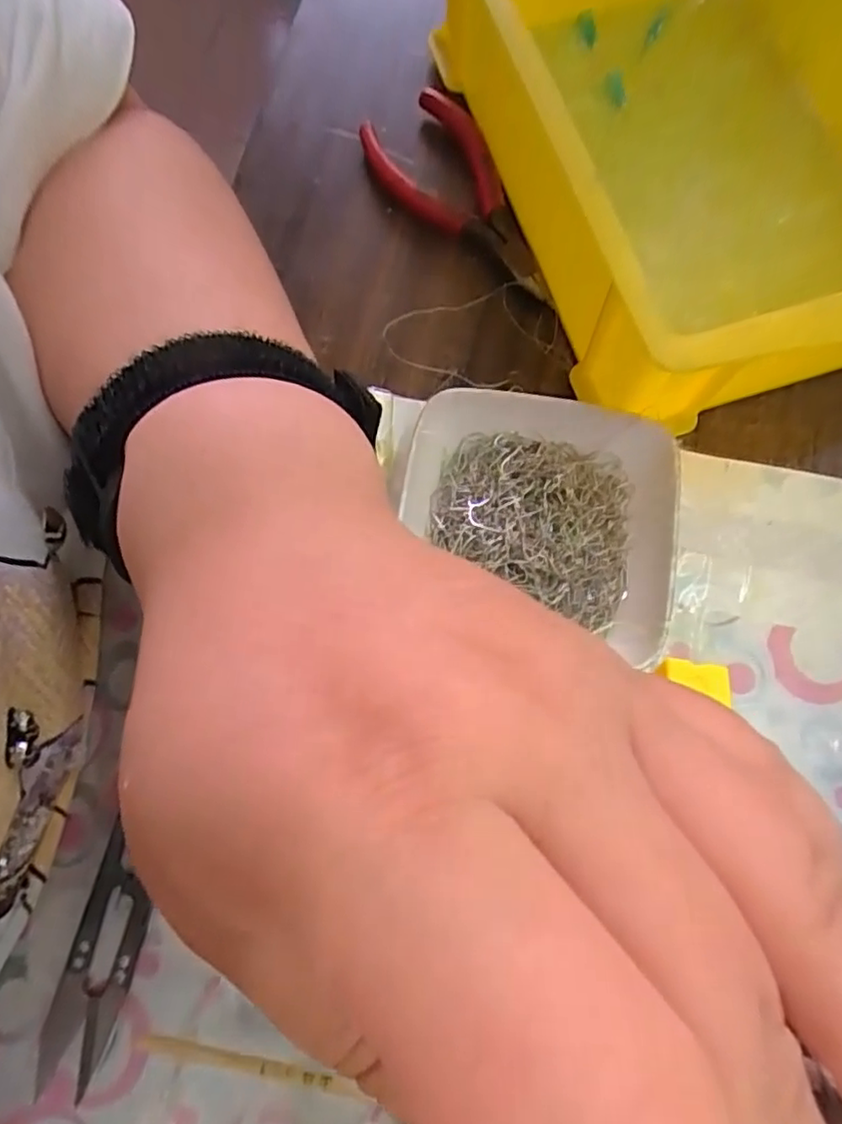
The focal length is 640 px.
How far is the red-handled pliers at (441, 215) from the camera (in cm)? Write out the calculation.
Edges: (433, 87), (548, 306)
Real size parallel to the image plane ≈ 11.0 cm
Size in pixels = sqrt((548 - 433)^2 + (306 - 87)^2) = 247 px
Distance from the camera = focal length * real size / size in pixels = 640 * 11.0 / 247 = 28.5 cm
